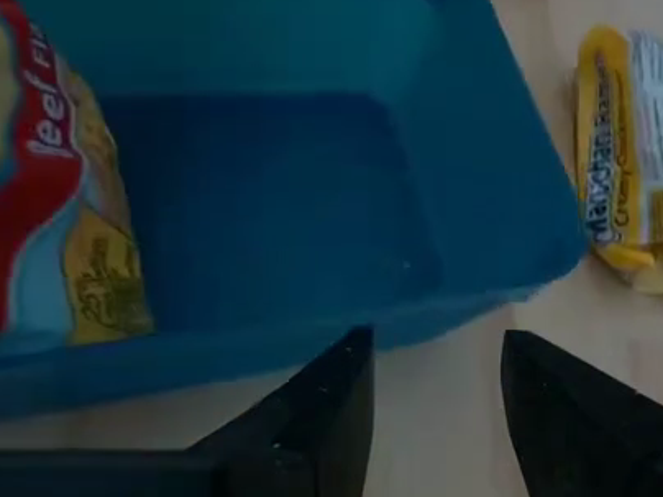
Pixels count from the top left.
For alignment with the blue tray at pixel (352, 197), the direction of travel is left.
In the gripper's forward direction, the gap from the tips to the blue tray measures 10 centimetres.
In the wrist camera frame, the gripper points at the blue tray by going up.
